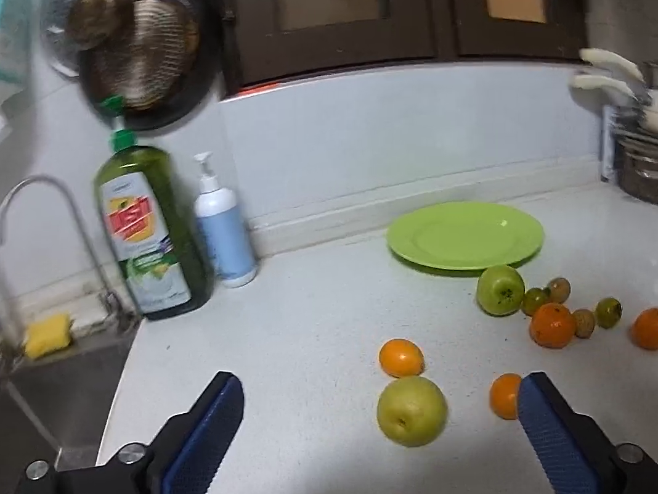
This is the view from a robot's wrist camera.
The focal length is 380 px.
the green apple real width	5.0 cm
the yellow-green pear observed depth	23.9 cm
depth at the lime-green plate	53.6 cm
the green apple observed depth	35.8 cm
